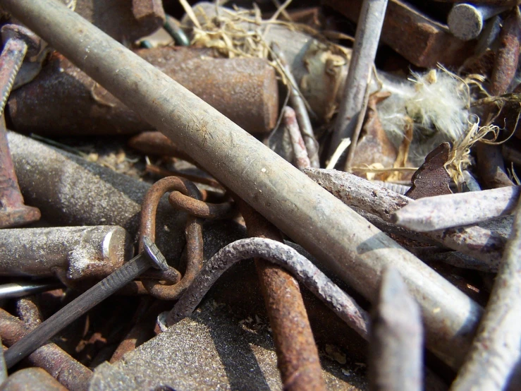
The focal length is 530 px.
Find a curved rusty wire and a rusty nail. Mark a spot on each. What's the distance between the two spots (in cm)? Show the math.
Curved rusty wire: pixel (189, 231), depth ~ 12.3 cm
Rusty nail: pixel (87, 301), depth ~ 11.6 cm
Difference in the image plane ~ 2.6 cm
Depth difference = 12.3 - 11.6 = 0.7 cm
Distance = sqrt(difference in the image plane**2 + depth difference**2) = sqrt(2.6**2 + 0.7**2) = 2.7 cm
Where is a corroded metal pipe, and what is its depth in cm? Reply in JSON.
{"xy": [110, 115], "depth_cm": 15.8}
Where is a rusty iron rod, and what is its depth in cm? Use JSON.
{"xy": [279, 259], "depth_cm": 10.7}
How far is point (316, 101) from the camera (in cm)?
17.1
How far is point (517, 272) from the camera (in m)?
0.097
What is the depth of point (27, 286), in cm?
13.0
